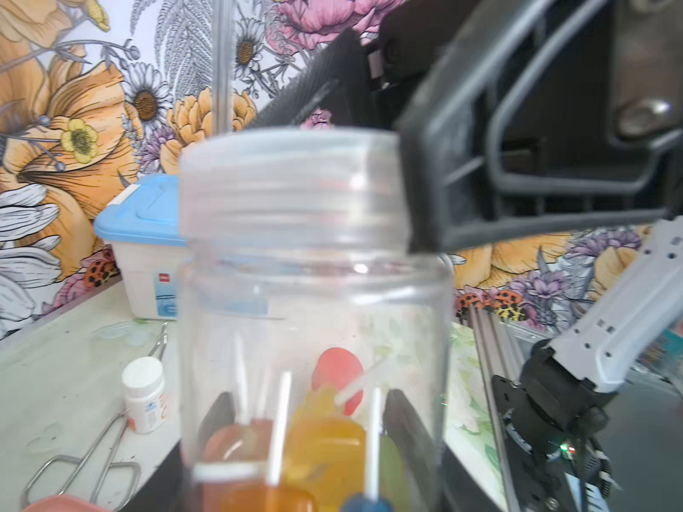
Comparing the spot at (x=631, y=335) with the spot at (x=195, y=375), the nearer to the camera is the spot at (x=195, y=375).
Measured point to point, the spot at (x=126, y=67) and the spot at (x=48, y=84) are 136 mm apart.
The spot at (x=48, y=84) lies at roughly 374 mm from the camera.
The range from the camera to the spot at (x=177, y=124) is 621 mm.
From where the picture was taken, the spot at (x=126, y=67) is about 474 mm away.
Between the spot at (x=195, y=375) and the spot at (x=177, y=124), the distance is 725 mm.
